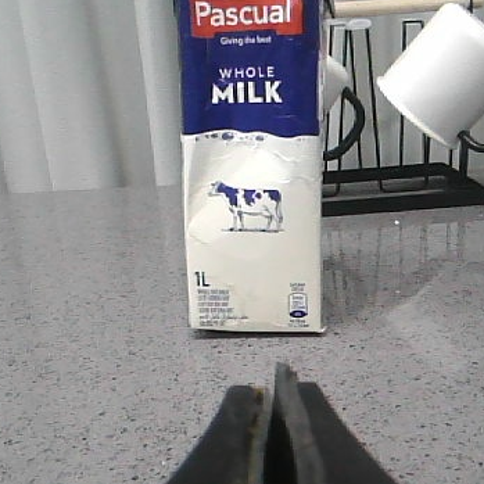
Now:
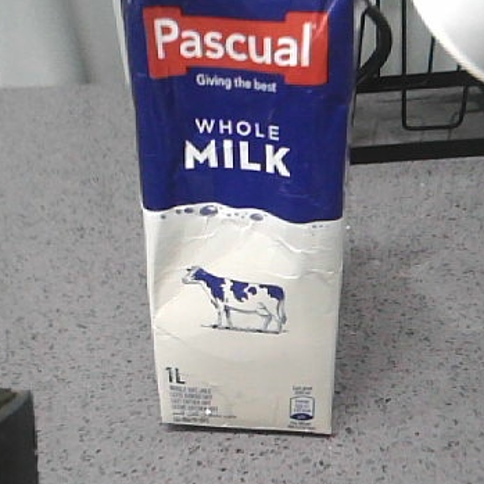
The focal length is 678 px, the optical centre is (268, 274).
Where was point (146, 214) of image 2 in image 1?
[184, 140]
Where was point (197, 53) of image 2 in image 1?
[221, 23]
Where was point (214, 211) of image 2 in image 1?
[231, 136]
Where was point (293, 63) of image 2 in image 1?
[281, 20]
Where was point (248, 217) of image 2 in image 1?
[254, 138]
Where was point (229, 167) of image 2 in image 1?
[241, 101]
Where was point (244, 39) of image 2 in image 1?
[250, 9]
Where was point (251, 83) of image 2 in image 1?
[255, 39]
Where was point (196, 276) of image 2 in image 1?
[218, 189]
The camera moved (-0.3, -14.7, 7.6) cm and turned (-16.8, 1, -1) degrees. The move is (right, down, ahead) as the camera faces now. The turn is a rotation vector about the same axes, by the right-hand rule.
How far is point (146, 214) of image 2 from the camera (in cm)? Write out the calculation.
Same point in image 1: (184, 140)
Lens distortion: small
With the camera's turn undone = (184, 140) rotated by (16.8, -1, 1) degrees = (166, -89)
Parallax in y = -89 - 214 = -303 px
Pixels from centre = -89 - 274 = -363 px
Depth = (focal length × move down - pixels from centre × move ahead) / parallax = (678 × (-14.7) - (-363) × 7.6) / (-303) = (-9966.6 - (-2758.8)) / (-303) = -7207.8 / (-303) = 23.8 cm
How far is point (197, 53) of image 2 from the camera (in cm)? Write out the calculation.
Same point in image 1: (221, 23)
Lens distortion: small
With the camera's turn undone = (221, 23) rotated by (16.8, -1, 1) degrees = (207, -241)
Parallax in y = -241 - 53 = -294 px
Pixels from centre = -241 - 274 = -515 px
Depth = (focal length × move down - pixels from centre × move ahead) / parallax = (678 × (-14.7) - (-515) × 7.6) / (-294) = (-9966.6 - (-3914)) / (-294) = -6052.6 / (-294) = 20.6 cm
